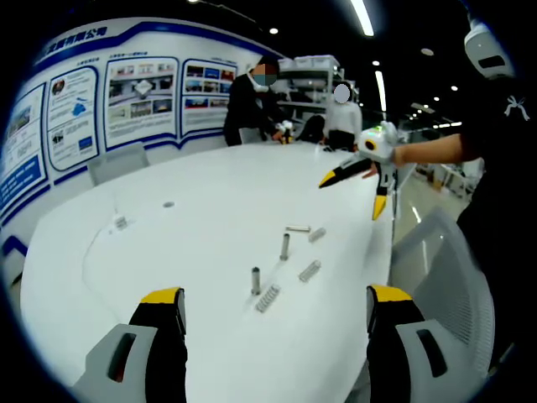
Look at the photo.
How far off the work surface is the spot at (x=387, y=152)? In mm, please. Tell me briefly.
Its height is 222 millimeters.

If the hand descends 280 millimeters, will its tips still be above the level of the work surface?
Nope

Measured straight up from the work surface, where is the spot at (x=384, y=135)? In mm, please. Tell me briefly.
Its height is 255 millimeters.

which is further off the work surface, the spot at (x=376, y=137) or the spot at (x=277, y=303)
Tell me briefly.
It's the spot at (x=376, y=137).

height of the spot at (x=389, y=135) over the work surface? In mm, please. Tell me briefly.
Its height is 257 millimeters.

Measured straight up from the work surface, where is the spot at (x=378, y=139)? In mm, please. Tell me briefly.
It's 243 millimeters up.

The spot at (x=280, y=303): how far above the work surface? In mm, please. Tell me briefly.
It's 0 millimeters up.

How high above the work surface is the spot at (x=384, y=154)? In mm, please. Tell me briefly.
Its height is 217 millimeters.

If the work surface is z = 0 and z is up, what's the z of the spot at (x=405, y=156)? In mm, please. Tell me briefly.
Its height is 222 millimeters.

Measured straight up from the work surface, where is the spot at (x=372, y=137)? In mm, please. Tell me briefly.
Its height is 243 millimeters.

